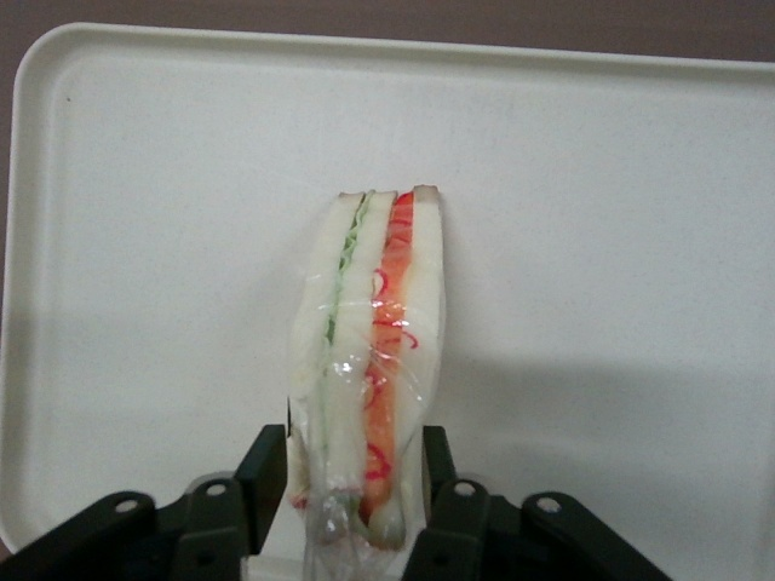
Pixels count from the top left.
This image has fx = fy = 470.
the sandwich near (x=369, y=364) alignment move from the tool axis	0.6cm right and 3.5cm up
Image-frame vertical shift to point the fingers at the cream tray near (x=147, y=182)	up
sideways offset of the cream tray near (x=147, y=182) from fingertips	10.6cm left
